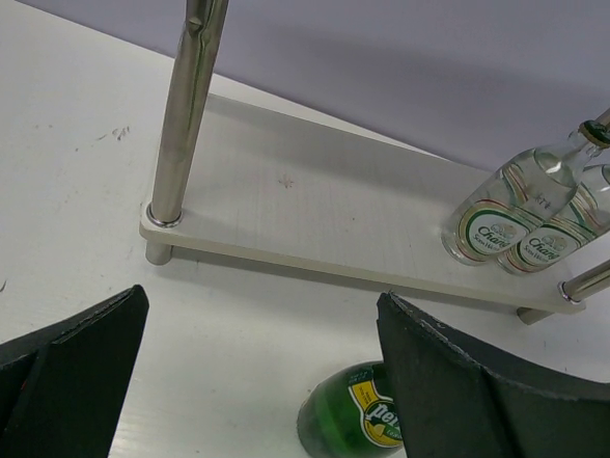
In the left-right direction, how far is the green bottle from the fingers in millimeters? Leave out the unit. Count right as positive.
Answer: 54
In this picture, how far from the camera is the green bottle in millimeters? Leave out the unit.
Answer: 275
